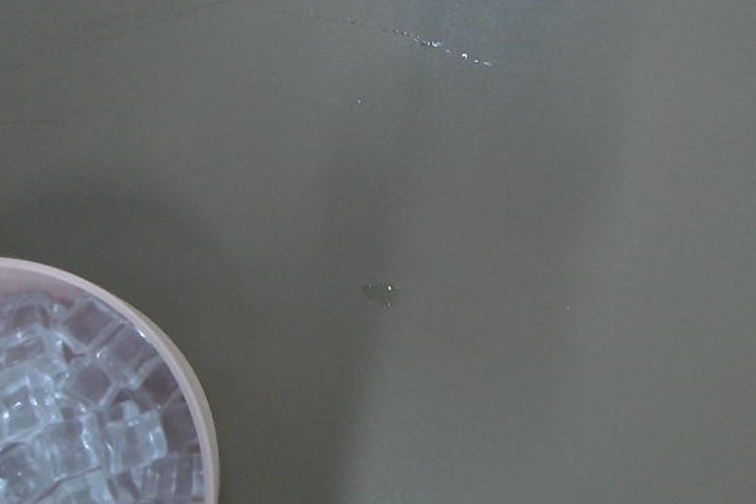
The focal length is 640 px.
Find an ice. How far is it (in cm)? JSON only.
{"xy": [135, 441], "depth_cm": 29.7}
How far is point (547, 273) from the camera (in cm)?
37.5
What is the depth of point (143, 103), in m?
0.38
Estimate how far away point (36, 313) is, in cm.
30.2
